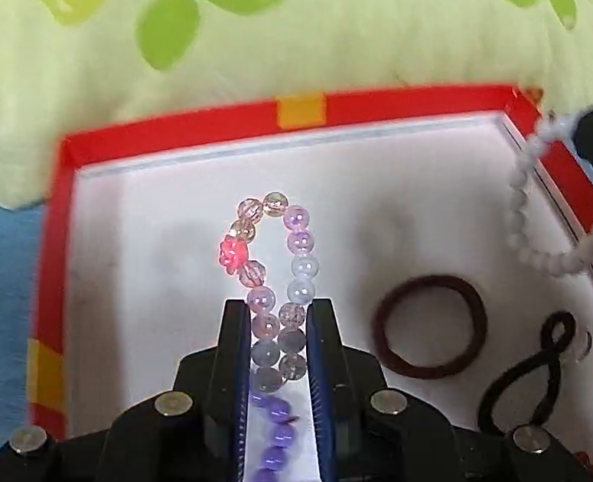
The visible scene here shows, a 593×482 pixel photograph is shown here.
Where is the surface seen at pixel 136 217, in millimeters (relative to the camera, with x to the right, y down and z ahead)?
(-78, -11, 220)

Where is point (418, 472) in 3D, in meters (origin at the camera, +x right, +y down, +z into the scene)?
(0.020, 0.037, 0.067)

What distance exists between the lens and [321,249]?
0.21 m

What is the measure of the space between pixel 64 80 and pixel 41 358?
0.13m

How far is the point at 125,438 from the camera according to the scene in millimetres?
71

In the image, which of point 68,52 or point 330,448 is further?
point 68,52

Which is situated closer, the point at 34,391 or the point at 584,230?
the point at 34,391

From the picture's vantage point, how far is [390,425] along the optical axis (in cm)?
7.8

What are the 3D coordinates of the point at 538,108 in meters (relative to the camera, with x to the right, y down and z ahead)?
(0.145, -0.075, 0.245)

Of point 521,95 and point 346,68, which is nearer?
point 346,68

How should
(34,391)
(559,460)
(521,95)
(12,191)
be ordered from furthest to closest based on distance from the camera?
(521,95) > (12,191) > (34,391) > (559,460)

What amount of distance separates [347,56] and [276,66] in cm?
3.7

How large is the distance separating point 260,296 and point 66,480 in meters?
0.07

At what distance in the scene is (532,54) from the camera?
24.1cm

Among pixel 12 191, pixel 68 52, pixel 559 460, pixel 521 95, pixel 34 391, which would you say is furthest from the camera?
pixel 521 95

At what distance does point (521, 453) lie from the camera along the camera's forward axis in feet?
0.23

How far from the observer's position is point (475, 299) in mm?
196

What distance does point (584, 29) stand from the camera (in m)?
0.24

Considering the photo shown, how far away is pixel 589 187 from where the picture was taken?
8.45 inches

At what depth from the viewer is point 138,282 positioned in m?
0.20

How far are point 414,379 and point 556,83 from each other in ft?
0.70

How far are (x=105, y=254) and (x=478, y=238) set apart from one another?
0.592 ft

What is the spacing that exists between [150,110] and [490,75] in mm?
194
